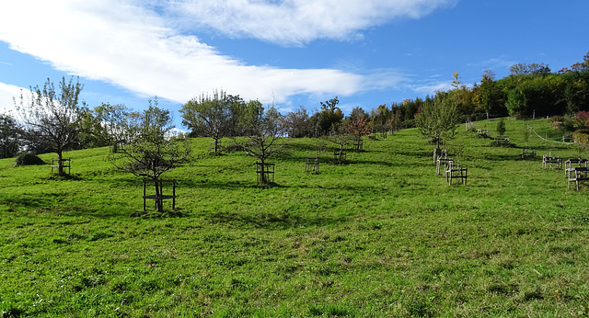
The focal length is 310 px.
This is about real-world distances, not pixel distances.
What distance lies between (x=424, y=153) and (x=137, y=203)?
125ft

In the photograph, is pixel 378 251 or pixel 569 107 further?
pixel 569 107

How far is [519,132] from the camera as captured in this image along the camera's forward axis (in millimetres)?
60344

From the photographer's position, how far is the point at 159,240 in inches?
559

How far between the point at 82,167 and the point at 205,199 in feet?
80.9

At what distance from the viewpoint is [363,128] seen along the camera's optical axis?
58.6m

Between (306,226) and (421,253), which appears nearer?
(421,253)

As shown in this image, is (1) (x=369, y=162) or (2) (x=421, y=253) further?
(1) (x=369, y=162)

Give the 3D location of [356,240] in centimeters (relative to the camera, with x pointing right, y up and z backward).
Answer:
(274, -360, -1353)

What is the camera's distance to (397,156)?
140 ft

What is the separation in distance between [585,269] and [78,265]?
1565cm

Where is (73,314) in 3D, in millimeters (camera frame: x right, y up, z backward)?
(-5426, -3824, -7508)

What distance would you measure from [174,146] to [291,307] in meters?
17.8

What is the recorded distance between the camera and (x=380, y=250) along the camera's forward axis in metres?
12.1

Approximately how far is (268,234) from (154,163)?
34.9ft

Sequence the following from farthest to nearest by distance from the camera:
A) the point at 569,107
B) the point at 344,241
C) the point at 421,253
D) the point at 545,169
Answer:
the point at 569,107 → the point at 545,169 → the point at 344,241 → the point at 421,253

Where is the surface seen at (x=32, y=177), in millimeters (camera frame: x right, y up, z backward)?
(-26450, -1906, -30938)

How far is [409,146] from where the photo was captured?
50.9 meters

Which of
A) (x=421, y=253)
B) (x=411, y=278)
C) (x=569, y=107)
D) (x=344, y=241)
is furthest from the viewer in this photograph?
(x=569, y=107)

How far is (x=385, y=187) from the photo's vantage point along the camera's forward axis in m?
25.9

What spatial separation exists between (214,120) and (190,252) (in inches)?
1598

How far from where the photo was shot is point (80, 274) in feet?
32.1

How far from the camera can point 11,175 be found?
33.1m
